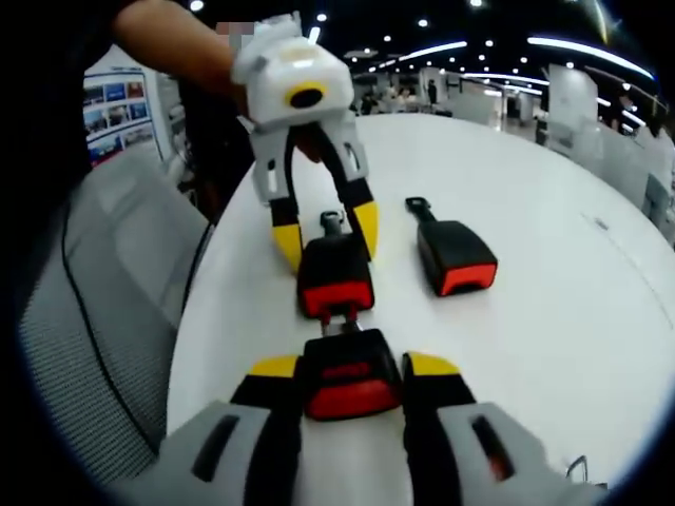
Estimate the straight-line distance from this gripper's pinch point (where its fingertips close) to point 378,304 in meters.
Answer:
0.050

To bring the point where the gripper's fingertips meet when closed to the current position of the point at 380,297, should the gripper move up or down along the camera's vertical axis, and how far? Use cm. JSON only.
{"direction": "up", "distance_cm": 3.1}

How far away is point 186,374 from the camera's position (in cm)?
12.3

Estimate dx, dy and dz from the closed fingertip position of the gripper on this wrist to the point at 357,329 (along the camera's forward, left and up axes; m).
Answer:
(0.010, -0.003, 0.017)

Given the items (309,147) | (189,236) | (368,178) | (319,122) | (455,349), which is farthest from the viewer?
(368,178)

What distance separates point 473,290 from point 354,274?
97 millimetres

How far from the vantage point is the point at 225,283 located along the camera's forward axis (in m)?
0.200

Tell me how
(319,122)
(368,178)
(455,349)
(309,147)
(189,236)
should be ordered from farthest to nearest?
1. (368,178)
2. (189,236)
3. (309,147)
4. (319,122)
5. (455,349)

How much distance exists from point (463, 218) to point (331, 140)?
0.173 meters

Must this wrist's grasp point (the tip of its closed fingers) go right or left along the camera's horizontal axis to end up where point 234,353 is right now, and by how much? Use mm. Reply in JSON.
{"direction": "left", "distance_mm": 87}

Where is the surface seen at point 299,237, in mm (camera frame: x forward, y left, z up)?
(173, 37, 16)

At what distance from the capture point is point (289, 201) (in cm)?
16.6

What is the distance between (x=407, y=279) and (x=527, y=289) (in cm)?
11.3

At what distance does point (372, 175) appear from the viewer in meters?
0.362

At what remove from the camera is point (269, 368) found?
86 mm

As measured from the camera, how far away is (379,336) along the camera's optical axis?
0.392ft

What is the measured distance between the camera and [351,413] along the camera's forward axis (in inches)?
3.49

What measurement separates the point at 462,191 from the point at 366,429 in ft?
1.046

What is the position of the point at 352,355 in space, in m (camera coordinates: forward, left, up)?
(0.108, -0.003, -0.051)

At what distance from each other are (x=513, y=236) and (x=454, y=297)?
127mm

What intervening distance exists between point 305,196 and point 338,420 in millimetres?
298

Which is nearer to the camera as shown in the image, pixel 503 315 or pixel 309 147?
pixel 503 315

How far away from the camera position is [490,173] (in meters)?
0.348

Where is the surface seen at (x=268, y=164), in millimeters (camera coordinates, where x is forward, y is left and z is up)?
(159, 62, 74)

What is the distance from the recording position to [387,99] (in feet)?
13.976

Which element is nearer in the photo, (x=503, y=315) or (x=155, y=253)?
(x=503, y=315)

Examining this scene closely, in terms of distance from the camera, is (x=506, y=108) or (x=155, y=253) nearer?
(x=155, y=253)
